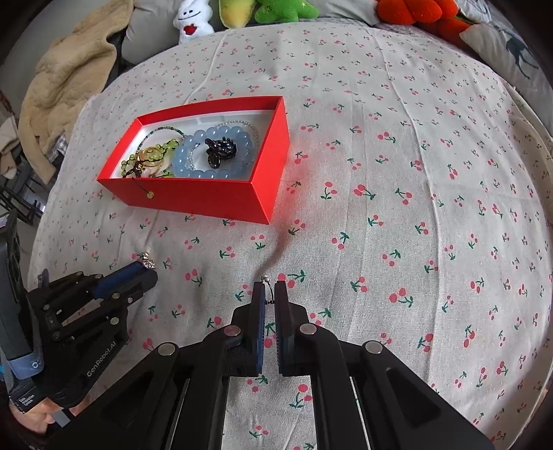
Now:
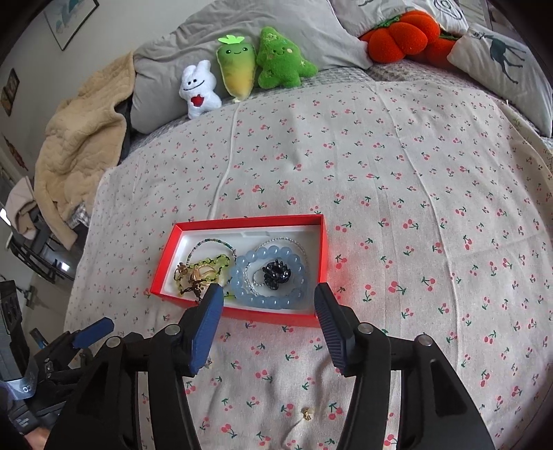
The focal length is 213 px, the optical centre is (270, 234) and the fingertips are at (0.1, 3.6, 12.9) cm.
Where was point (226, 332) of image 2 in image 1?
[164, 227]
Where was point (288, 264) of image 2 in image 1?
[235, 140]
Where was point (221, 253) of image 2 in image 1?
[171, 139]
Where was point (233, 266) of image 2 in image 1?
[179, 147]
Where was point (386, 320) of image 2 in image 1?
[347, 222]
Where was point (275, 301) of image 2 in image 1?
[212, 176]
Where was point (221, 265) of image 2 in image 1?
[168, 147]
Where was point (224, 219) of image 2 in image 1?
[181, 105]
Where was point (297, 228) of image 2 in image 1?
[253, 112]
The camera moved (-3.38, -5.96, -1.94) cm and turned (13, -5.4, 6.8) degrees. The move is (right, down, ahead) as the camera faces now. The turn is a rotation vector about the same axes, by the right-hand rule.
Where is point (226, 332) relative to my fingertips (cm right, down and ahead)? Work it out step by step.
In image 1: (164, 227)
Lens distortion: too large to triangulate
Estimated depth ≈ 20.9 cm
Right of the camera ≈ -4.8 cm
Down from the camera ≈ 10.6 cm
From the fingertips = (right, down, depth) − fingertips = (-4.8, 10.6, 20.9) − (0.1, 3.6, 12.9) = (-4.9, 7.0, 8.0) cm
Between the fingers? no
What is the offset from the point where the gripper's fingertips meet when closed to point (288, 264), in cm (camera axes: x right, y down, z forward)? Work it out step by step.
In image 1: (235, 140)
Lens distortion: too large to triangulate
Estimated depth ≈ 18.7 cm
Right of the camera = (x − centre x) × depth / focal length = (288 − 270) × 18.7 / 213 = 1.6 cm
Down from the camera = (y − centre y) × depth / focal length = (264 − 234) × 18.7 / 213 = 2.6 cm
From the fingertips = (right, down, depth) − fingertips = (1.6, 2.6, 18.7) − (0.1, 3.6, 12.9) = (1.5, -1.0, 5.8) cm
Between the fingers? no
